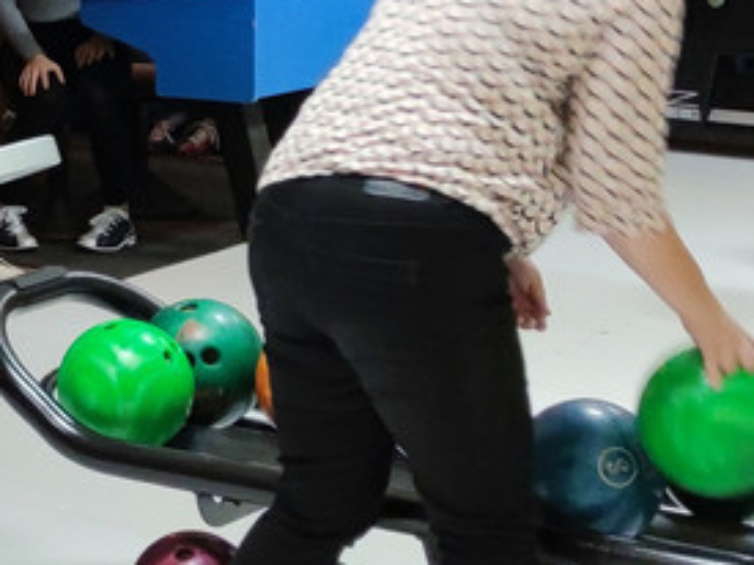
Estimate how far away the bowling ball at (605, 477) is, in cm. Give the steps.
Edges: (597, 399), (597, 536)
Actual size ~ 17.1 cm
Apparent size = 536 - 399 = 137 px
Focal length ~ 2390 px
Depth = focal length * actual size / apparent size = 2390 * 17.1 / 137 = 298.3 cm
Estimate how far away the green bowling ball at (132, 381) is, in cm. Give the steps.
Edges: (55, 381), (194, 381)
Actual size ~ 19.6 cm
Apparent size = 194 - 55 = 139 px
Depth = focal length * actual size / apparent size = 2390 * 19.6 / 139 = 337.0 cm
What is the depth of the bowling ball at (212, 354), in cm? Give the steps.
Edges: (184, 299), (231, 417)
Actual size ~ 18.8 cm
Apparent size = sqrt((231 - 184)**2 + (417 - 299)**2) = 127 px
Depth = focal length * actual size / apparent size = 2390 * 18.8 / 127 = 353.8 cm
